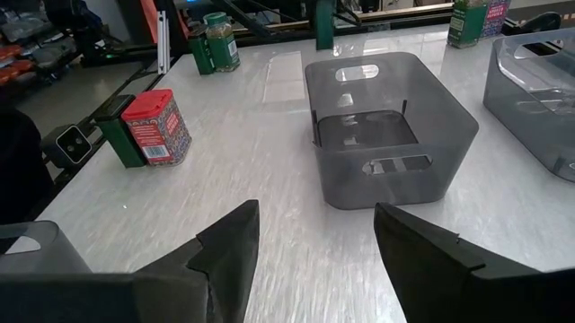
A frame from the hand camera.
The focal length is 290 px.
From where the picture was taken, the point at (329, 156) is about 0.24 metres away.
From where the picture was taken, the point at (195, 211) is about 0.32 metres away.
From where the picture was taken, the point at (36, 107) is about 2.37 metres away.
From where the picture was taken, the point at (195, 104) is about 0.52 metres away.
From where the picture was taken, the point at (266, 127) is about 0.43 metres away.
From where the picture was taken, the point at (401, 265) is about 0.09 metres away.
